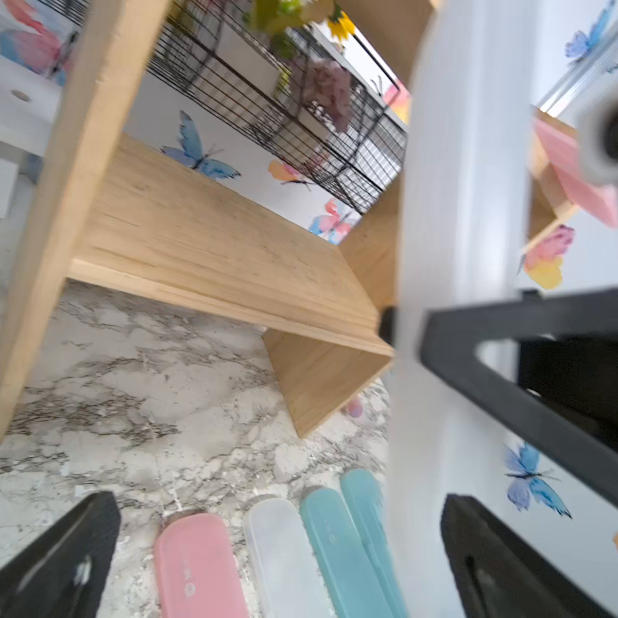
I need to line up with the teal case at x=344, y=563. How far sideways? 8.3 cm to the right or so.
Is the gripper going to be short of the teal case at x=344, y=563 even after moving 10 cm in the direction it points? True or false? true
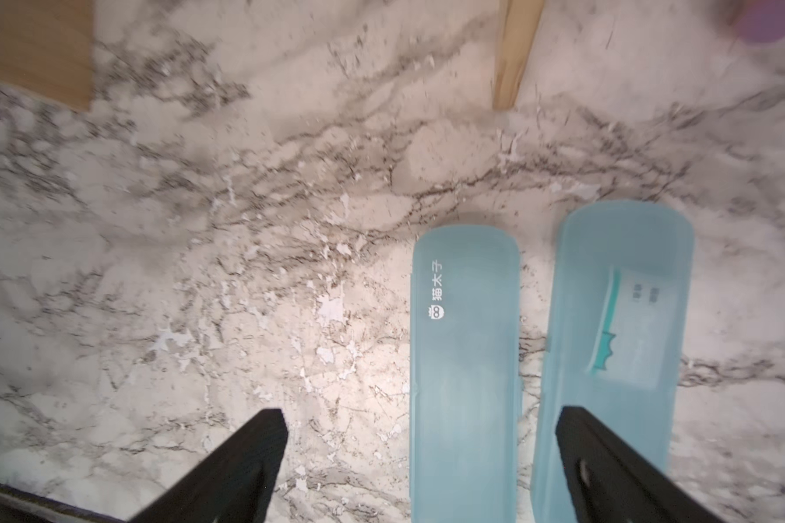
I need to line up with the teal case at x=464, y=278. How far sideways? 3.4 cm to the right or so.
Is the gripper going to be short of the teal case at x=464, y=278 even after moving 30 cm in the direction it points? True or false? false
